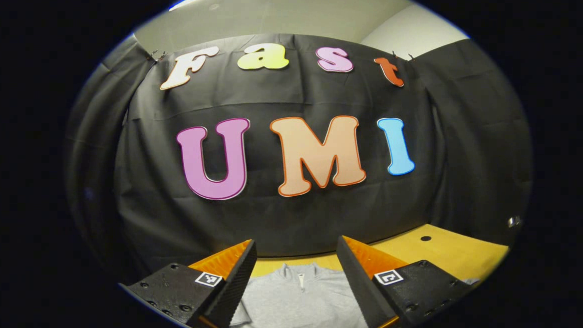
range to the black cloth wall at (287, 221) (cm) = 54.4
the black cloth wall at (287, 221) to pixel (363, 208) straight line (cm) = 29.5
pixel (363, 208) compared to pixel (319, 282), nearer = pixel (319, 282)
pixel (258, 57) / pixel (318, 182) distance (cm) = 67.7
